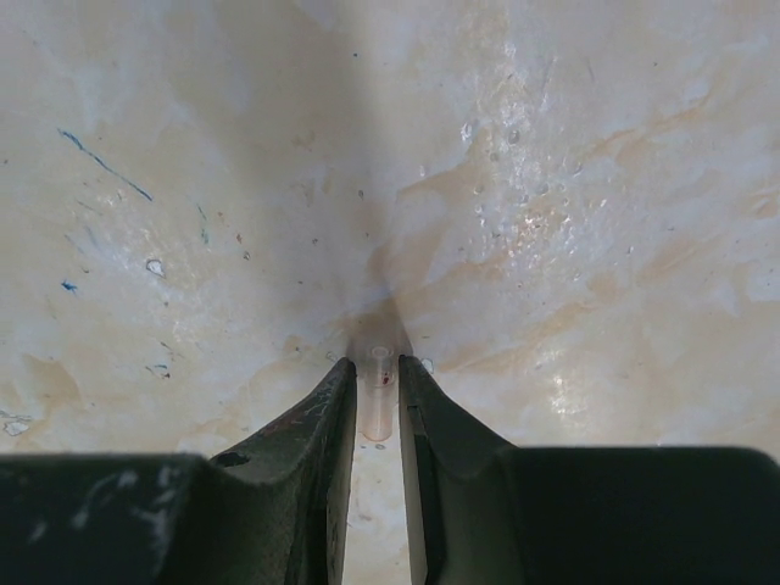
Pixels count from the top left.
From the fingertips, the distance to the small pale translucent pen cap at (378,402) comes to 1.8 cm.
